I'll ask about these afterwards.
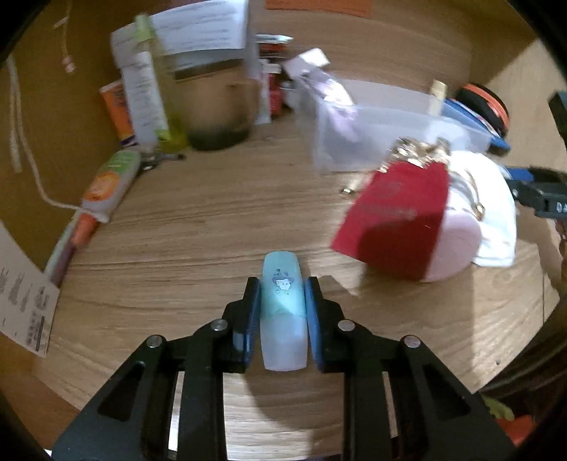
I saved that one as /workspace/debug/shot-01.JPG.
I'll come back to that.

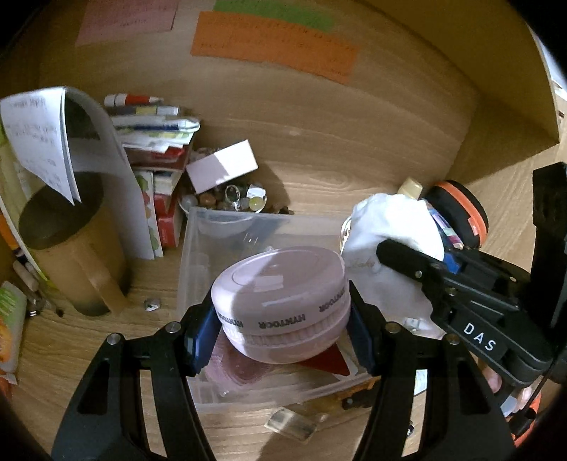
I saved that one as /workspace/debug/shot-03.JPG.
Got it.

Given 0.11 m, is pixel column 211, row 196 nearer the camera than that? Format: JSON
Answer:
{"answer": false}
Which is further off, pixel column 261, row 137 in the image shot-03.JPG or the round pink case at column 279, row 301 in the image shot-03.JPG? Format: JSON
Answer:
{"answer": "pixel column 261, row 137 in the image shot-03.JPG"}
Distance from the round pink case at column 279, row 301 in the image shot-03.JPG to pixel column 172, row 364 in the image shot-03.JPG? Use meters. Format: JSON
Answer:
{"answer_m": 0.043}
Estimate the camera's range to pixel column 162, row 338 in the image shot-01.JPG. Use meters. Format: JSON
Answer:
{"answer_m": 0.065}
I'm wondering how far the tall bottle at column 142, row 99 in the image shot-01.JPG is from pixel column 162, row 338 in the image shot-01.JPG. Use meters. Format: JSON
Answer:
{"answer_m": 0.320}
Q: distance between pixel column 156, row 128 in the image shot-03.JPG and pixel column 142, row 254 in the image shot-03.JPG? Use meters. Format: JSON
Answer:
{"answer_m": 0.141}
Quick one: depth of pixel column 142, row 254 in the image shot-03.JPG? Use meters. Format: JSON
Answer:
{"answer_m": 0.213}
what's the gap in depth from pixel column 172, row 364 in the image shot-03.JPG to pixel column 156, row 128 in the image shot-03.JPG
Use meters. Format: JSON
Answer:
{"answer_m": 0.103}
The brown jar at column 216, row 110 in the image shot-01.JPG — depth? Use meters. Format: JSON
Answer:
{"answer_m": 0.220}
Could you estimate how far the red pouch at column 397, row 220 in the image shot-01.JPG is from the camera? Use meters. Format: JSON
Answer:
{"answer_m": 0.106}
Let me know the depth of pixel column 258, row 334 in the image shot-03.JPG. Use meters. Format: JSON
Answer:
{"answer_m": 0.071}
